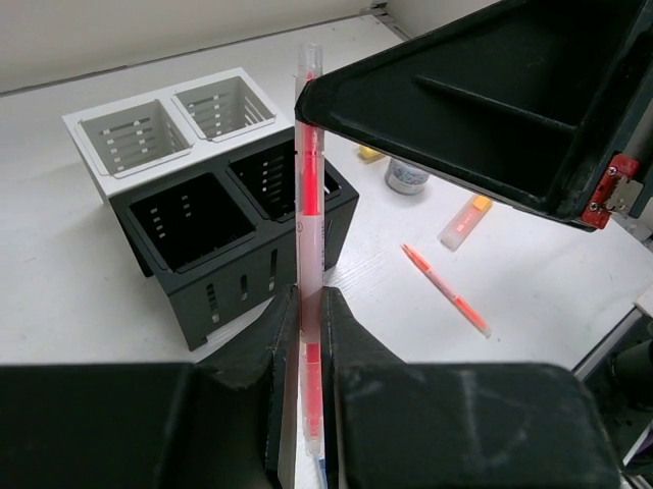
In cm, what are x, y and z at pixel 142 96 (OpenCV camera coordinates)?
(-18.5, -15.2, 39.1)

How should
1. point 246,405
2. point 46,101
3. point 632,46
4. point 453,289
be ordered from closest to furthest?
point 246,405
point 632,46
point 453,289
point 46,101

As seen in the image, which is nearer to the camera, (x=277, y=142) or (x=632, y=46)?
(x=632, y=46)

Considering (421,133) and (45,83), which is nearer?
(421,133)

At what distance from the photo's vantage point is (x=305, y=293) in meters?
0.140

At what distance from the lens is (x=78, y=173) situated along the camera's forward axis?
0.488 m

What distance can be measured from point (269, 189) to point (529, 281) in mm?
346

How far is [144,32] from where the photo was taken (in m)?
0.606

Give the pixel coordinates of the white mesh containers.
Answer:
[168,122]

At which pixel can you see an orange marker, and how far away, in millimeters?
(464,218), 541 millimeters

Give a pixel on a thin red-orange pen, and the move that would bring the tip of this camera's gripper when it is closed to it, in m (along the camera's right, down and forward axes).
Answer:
(309,193), offset (-0.001, -0.035, -0.015)

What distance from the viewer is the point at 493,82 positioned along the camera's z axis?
0.117 m

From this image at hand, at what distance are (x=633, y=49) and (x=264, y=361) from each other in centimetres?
12.2

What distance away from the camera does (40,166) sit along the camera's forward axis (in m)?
0.484

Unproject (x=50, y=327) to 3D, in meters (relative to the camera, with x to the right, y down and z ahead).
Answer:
(-0.273, 0.076, 0.386)

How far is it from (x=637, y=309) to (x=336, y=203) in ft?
1.441

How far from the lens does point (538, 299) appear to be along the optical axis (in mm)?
496

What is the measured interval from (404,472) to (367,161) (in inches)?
22.41

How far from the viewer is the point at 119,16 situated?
1.867 ft

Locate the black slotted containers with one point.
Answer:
[219, 239]

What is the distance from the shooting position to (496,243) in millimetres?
534
